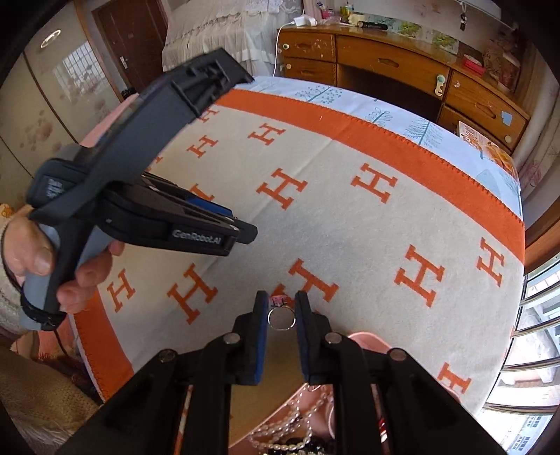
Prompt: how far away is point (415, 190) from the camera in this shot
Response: about 21.0 centimetres

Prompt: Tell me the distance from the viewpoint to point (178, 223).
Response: about 9.3 centimetres

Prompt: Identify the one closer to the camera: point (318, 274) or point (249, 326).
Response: point (249, 326)

